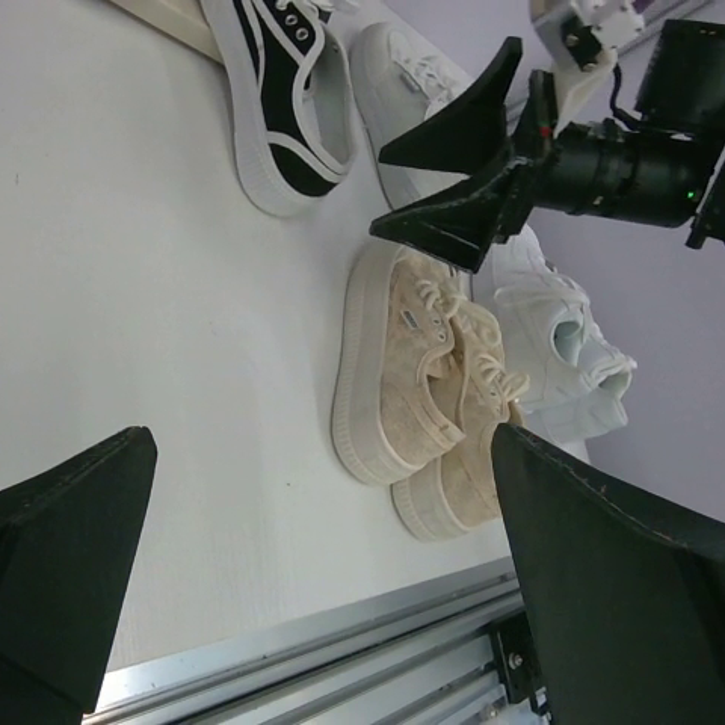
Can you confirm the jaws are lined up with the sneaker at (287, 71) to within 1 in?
no
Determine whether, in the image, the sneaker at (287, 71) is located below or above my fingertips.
above
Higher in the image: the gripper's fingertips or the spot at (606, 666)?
the gripper's fingertips
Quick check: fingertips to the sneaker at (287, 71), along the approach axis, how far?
352 mm
